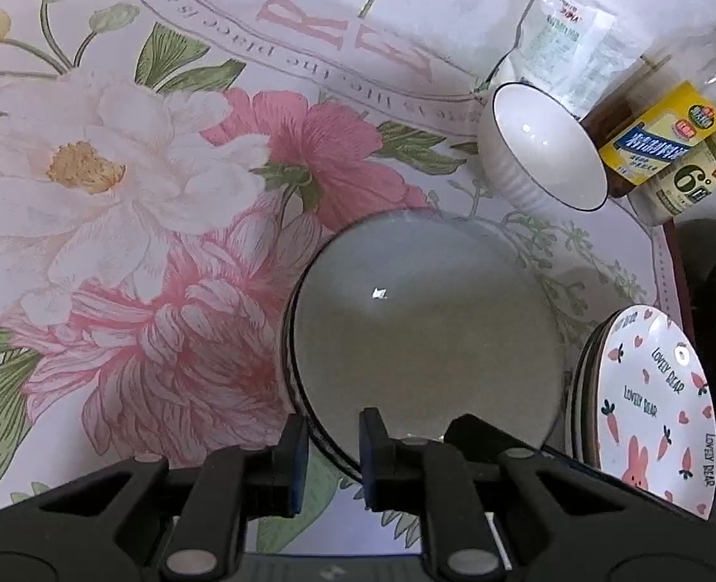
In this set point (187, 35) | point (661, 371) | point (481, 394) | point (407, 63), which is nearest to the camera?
point (481, 394)

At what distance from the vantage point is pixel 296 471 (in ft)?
0.330

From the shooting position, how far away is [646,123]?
0.379 m

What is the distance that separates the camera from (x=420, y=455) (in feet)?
0.337

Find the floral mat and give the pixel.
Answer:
[67, 185]

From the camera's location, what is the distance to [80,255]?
8.60 inches

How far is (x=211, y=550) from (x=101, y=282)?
0.645 feet

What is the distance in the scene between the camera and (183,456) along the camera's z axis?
0.205 meters

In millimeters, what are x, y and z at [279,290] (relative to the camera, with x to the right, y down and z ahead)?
(-43, -1, 260)

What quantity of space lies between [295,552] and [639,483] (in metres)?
0.261

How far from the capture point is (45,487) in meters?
0.170

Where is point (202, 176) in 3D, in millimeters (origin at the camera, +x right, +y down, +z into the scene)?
(-90, -68, 266)

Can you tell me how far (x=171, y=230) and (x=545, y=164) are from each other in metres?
0.305

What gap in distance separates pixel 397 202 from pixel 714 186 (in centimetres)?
38.2

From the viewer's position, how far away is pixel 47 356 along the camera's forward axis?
0.194m

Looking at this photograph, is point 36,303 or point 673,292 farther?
point 673,292

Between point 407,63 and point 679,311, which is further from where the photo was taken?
point 679,311

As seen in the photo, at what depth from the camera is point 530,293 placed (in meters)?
0.193
